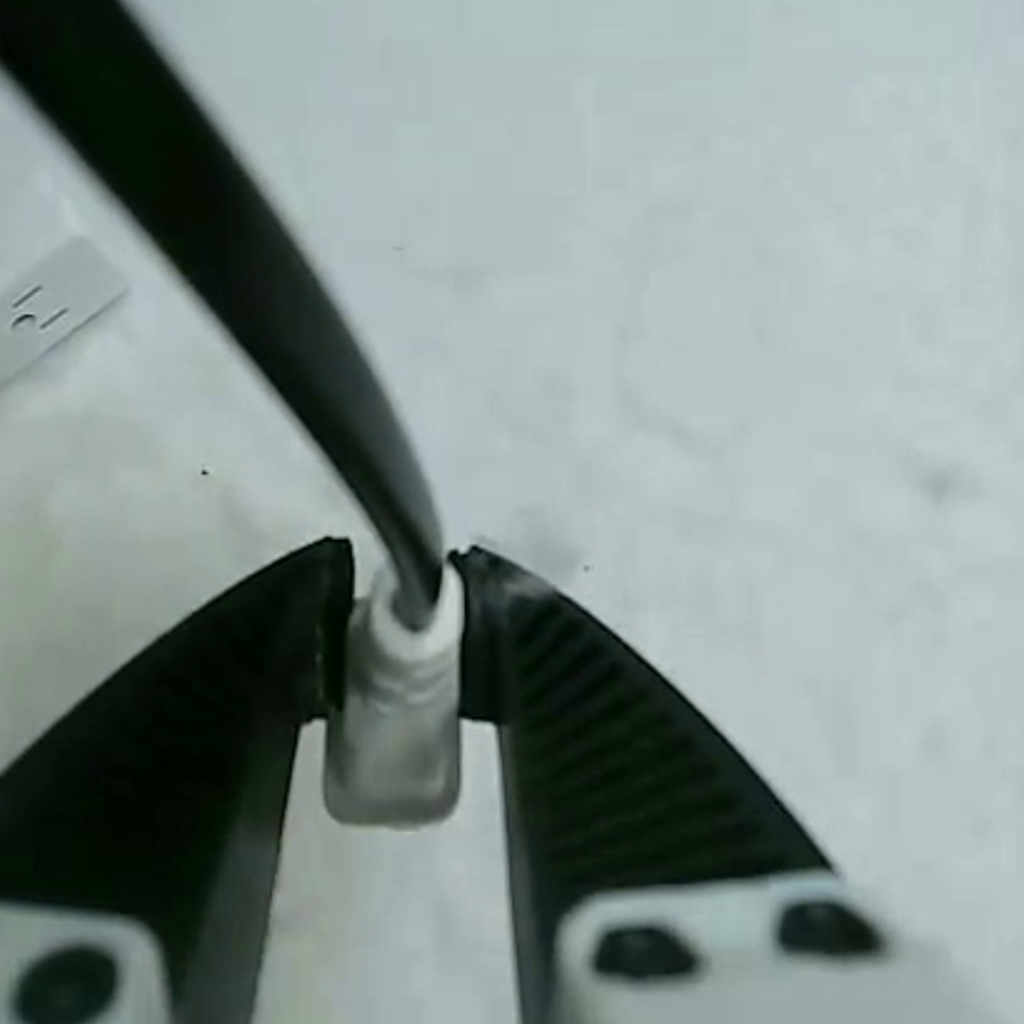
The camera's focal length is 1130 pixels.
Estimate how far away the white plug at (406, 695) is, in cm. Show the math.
True span ≈ 1.2 cm
Endpoints: (347, 694), (459, 696)
Span in pixels = √((459 − 347)² + (696 − 694)²) = 112 px
Distance = focal length × true span / span in pixels = 1130 × 1.2 / 112 = 12.1 cm
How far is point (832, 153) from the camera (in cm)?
24.2
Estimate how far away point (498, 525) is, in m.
0.219
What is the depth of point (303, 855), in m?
0.199
